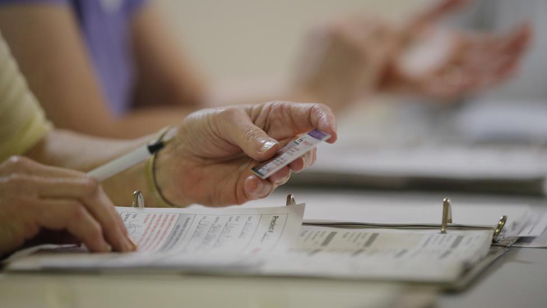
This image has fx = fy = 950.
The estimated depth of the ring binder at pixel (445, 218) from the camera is 90 cm.
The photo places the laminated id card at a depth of 87 cm.
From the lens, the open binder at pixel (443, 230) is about 90 cm away.
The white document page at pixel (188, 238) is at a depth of 88 cm.
